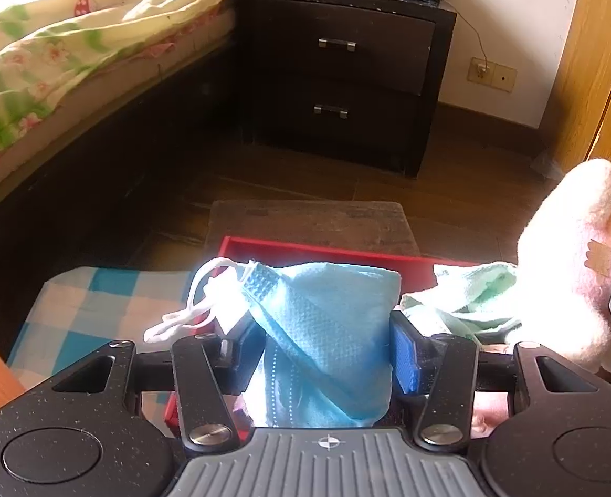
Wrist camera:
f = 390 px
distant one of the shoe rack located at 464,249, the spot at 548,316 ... not in frame
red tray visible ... yes
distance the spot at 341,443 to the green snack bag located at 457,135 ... not visible
